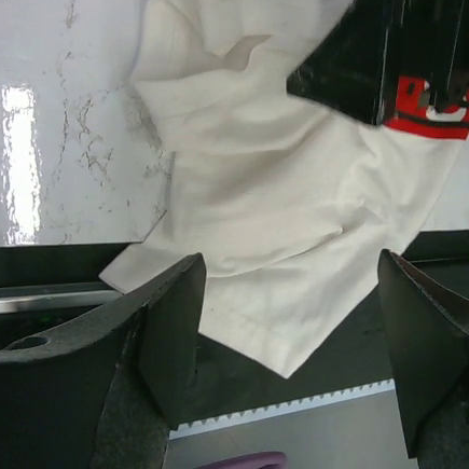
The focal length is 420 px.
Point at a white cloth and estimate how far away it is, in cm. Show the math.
Position in the image: (291, 194)
Endpoints: (136, 66), (426, 216)
Apparent size = √((426 - 136)² + (216 - 66)²) = 326 px
Actual size ≈ 26.8 cm
Depth = focal length × actual size / apparent size = 420 × 26.8 / 326 = 34.5 cm
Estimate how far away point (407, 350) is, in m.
0.11
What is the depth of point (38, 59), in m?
0.25
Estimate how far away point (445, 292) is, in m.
0.10
